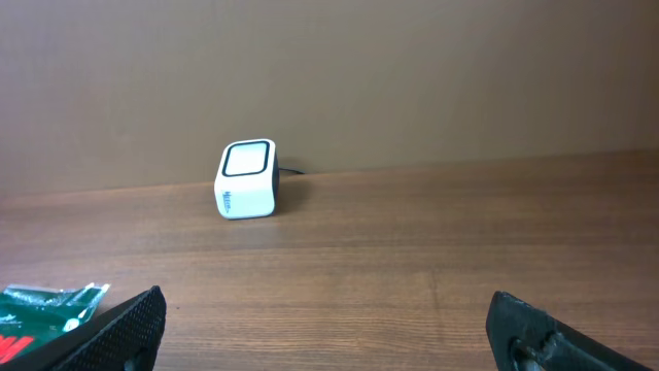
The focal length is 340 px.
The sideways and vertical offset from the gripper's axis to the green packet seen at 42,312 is 302 mm left and 199 mm down.
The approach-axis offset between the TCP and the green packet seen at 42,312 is 189 mm.
